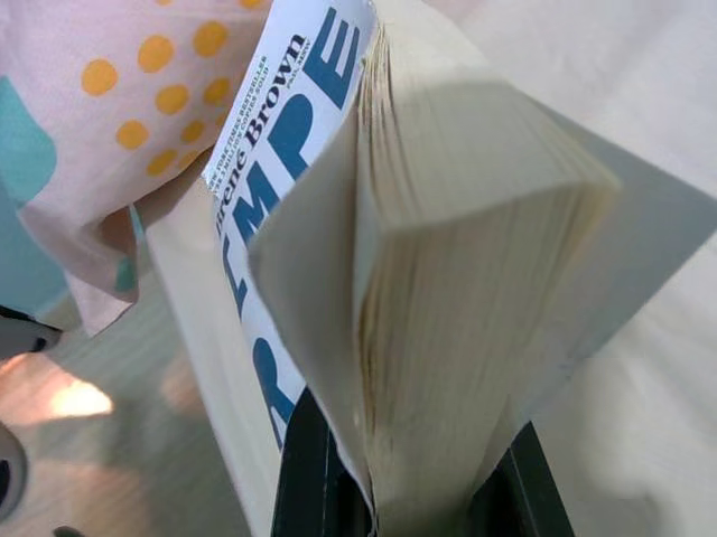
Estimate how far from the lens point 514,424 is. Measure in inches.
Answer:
From the viewpoint of this photo, point 514,424 is 2.5 inches away.
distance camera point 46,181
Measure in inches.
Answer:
The range from the camera to point 46,181 is 9.4 inches.
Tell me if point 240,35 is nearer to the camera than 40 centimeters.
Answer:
yes
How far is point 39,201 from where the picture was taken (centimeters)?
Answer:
Measured from the camera, point 39,201 is 24.1 centimeters away.
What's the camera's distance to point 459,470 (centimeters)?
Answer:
From the viewpoint of this photo, point 459,470 is 6.4 centimeters away.
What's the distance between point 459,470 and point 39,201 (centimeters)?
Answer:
The 3D distance between point 459,470 and point 39,201 comes to 26.1 centimeters.
